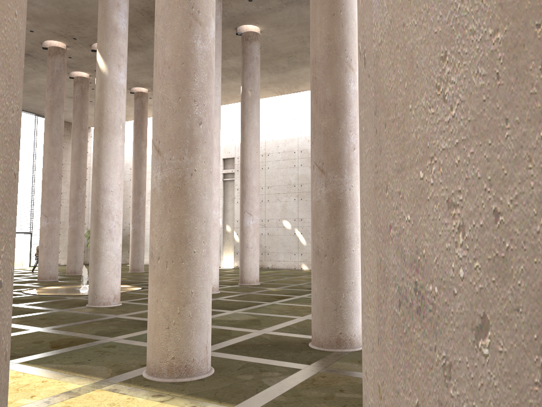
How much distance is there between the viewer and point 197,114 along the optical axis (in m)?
5.89

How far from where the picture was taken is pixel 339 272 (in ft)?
23.6

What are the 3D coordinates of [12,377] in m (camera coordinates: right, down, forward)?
(-3.12, 2.10, 5.67)

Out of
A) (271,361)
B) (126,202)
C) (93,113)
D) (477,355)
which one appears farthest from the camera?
(126,202)

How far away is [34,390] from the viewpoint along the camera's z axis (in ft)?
17.0

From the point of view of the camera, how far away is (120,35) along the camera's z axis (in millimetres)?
12692

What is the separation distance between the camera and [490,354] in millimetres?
1026

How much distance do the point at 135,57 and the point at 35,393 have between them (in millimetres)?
20084

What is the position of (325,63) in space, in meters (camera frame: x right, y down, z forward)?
(0.88, -2.24, 7.52)

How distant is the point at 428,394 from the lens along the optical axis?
3.62ft

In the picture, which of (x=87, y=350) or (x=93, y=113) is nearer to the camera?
(x=87, y=350)

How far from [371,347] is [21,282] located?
68.6ft

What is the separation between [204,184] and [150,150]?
101ft

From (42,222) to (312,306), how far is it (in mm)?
16473

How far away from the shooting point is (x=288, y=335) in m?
8.34

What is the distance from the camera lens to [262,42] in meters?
20.8

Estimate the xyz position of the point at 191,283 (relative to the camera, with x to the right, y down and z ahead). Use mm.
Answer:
(-959, 972, 5690)

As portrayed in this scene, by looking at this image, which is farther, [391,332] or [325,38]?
[325,38]

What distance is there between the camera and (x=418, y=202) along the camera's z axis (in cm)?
115

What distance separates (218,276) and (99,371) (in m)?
9.57

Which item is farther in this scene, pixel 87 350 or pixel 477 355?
pixel 87 350

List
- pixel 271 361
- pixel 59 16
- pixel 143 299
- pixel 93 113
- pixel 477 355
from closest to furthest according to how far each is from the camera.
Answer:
pixel 477 355 < pixel 271 361 < pixel 143 299 < pixel 59 16 < pixel 93 113

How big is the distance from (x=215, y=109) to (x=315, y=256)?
956 cm
